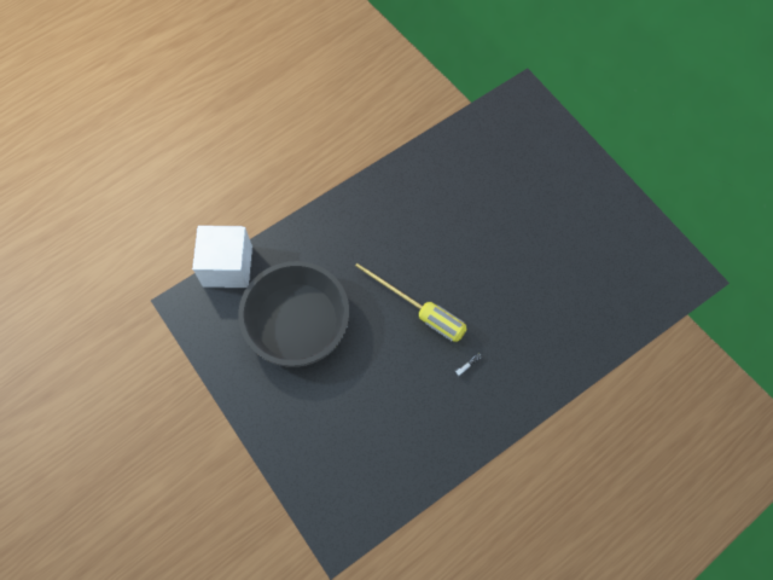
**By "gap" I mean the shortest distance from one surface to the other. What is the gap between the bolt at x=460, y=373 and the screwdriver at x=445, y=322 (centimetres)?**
1.9 centimeters

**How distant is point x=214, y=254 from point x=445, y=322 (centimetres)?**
22.1 centimeters

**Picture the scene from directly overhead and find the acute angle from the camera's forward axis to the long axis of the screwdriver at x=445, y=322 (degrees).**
55 degrees

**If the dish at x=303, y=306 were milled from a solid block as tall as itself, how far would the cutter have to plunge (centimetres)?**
2.5 centimeters

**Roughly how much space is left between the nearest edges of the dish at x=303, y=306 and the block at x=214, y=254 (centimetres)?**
0.8 centimeters

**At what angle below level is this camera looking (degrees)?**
68 degrees

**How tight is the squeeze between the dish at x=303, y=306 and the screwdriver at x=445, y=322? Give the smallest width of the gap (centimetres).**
2.8 centimeters

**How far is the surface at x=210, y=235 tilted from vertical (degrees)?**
90 degrees

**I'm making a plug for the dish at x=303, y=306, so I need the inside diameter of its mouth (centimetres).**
9.2 centimeters

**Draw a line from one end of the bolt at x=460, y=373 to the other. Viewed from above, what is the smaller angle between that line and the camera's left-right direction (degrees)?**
41 degrees

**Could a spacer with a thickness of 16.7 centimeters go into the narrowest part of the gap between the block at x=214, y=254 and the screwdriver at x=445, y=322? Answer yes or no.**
no

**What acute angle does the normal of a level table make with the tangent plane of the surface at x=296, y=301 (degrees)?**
90 degrees

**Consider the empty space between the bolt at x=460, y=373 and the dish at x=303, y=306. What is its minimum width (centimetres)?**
10.6 centimeters

